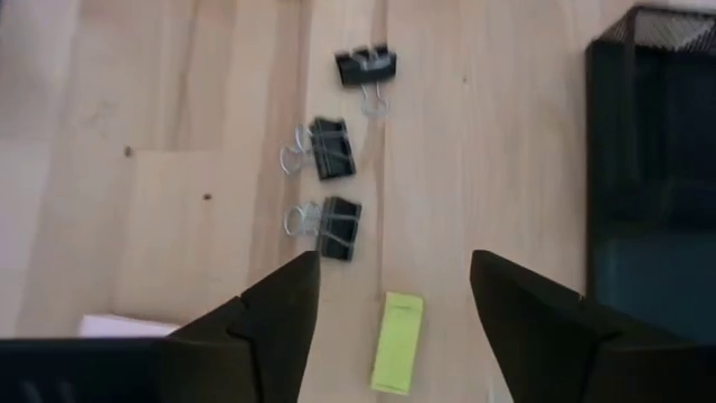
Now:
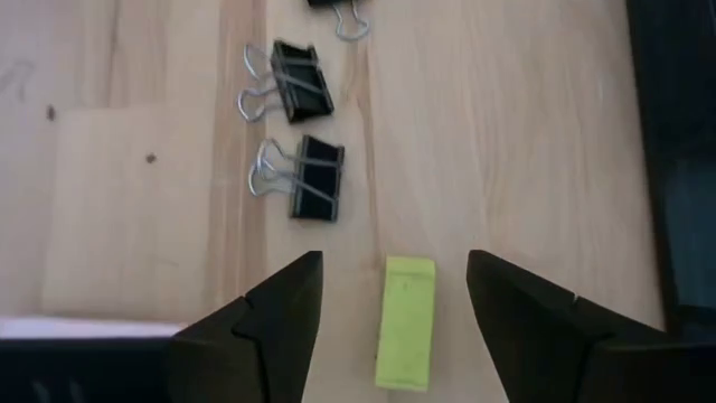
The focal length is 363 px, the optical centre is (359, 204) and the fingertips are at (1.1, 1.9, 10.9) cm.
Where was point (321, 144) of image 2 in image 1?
[344, 201]
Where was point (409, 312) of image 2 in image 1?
[399, 336]
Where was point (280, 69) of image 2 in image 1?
[318, 143]
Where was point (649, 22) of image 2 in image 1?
[600, 126]
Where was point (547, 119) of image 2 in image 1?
[518, 193]
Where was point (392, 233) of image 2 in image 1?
[392, 274]
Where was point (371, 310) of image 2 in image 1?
[372, 332]
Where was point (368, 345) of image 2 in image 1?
[367, 358]
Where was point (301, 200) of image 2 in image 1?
[325, 243]
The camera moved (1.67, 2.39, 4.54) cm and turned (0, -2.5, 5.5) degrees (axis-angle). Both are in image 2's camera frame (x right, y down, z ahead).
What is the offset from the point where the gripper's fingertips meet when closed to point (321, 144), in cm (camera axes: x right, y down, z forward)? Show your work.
Match in image 1: (344, 201)
Lens distortion: small
Corrected for the turn = (344, 201) rotated by (0, 2.5, -5.5) degrees = (360, 202)
Parallax in y = 202 − 144 = 58 px
Pixels from centre = 202 − 204 = -2 px
Depth = (focal length × move down − pixels from centre × move ahead) / parallax = (363 × 2.39 − (-2) × 4.54) / 58 = (867.57 − (-9.08)) / 58 = 876.65 / 58 = 15.1 cm
Right of the camera = (x − centre x) × depth / focal length = (321 − 359) × 15.1 / 363 = -1.6 cm
Down from the camera = (y − centre y) × depth / focal length = (144 − 204) × 15.1 / 363 = -2.5 cm
From the fingertips = (right, down, depth) − fingertips = (-1.6, -2.5, 15.1) − (1.1, 1.9, 10.9) = (-2.7, -4.4, 4.2) cm
Would closing now pinch that exact spot? no
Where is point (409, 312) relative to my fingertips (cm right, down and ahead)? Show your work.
Match in image 1: (399, 336)
Lens distortion: small
Corrected for the turn = (399, 336) rotated by (0, 2.5, -5.5) degrees = (428, 332)
Parallax in y = 332 − 312 = 20 px
Pixels from centre = 332 − 204 = 128 px
Depth = (focal length × move down − pixels from centre × move ahead) / parallax = (363 × 2.39 − 128 × 4.54) / 20 = (867.57 − 581.12) / 20 = 286.45 / 20 = 14.3 cm
Right of the camera = (x − centre x) × depth / focal length = (409 − 359) × 14.3 / 363 = 2.0 cm
Down from the camera = (y − centre y) × depth / focal length = (312 − 204) × 14.3 / 363 = 4.3 cm
From the fingertips = (right, down, depth) − fingertips = (2.0, 4.3, 14.3) − (1.1, 1.9, 10.9) = (0.9, 2.4, 3.4) cm
Would closing now pinch that exact spot? no
